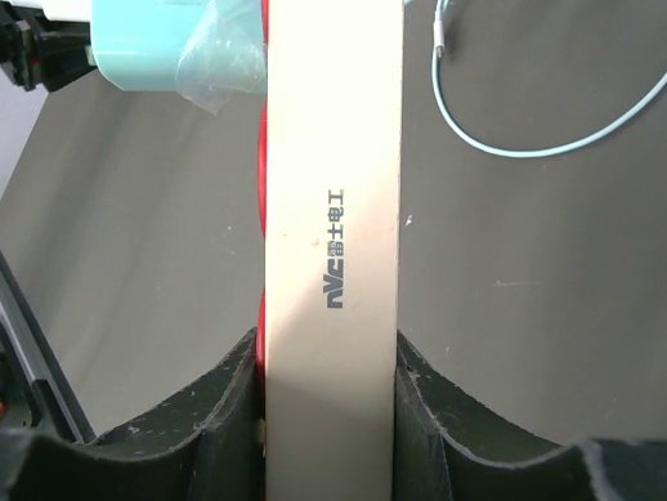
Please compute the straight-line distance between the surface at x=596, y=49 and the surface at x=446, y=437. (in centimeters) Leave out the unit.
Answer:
25.4
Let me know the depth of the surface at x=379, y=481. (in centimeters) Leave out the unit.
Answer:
10.4
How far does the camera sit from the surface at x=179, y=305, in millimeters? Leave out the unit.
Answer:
408
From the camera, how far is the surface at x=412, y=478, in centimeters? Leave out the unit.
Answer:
8.5
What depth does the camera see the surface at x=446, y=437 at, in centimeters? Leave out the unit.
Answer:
7.0
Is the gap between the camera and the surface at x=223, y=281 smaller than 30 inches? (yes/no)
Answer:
Yes
